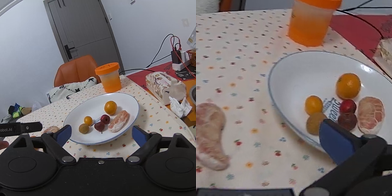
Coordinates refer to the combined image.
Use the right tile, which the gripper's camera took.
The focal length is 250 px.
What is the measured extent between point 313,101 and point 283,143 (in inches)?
2.67

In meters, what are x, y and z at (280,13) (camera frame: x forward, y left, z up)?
(0.589, 0.030, 0.208)

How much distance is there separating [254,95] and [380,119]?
0.581 ft

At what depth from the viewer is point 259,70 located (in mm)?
387

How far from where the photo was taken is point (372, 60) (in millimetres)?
514

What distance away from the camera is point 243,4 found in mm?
1903

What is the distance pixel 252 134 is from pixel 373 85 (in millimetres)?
213

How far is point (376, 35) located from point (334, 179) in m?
0.63

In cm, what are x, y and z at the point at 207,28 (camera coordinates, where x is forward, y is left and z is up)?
(45.2, 16.8, 13.5)

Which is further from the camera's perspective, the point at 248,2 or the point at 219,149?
the point at 248,2

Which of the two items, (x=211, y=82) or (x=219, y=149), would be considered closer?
(x=219, y=149)

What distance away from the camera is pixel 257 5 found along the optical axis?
176.4cm

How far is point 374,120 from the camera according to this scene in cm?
32.5

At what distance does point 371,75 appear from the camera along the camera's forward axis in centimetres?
39.5

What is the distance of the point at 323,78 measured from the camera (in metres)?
0.39

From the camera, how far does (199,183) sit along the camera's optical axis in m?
0.22

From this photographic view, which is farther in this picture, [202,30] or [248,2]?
[248,2]

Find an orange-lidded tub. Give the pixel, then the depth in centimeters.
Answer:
(313, 13), 44.5 centimeters
